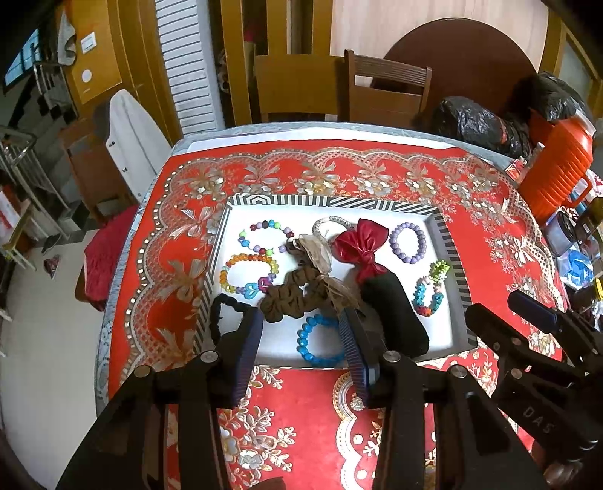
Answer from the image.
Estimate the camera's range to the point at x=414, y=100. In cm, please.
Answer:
75.5
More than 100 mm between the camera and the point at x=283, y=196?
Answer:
yes
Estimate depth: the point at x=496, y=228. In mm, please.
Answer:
362
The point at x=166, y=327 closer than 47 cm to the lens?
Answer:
yes
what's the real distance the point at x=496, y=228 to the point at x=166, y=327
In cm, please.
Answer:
62.1
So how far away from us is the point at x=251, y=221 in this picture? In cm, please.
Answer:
34.4
